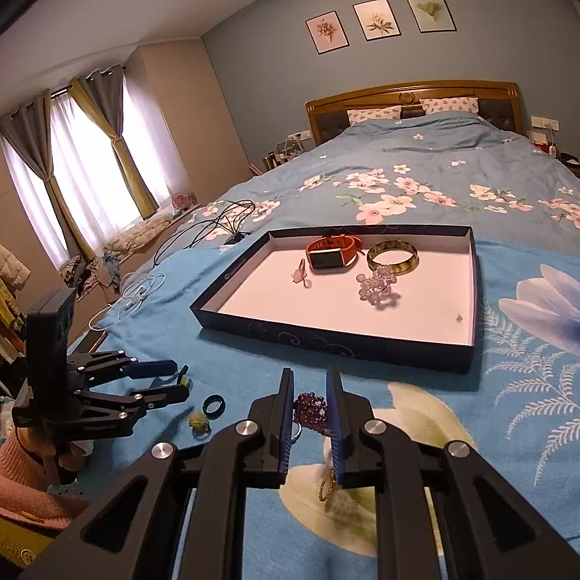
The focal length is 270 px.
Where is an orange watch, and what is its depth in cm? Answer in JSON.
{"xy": [329, 252], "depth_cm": 32.3}
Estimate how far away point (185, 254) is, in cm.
55.9
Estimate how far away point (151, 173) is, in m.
2.174
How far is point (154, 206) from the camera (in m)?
2.213
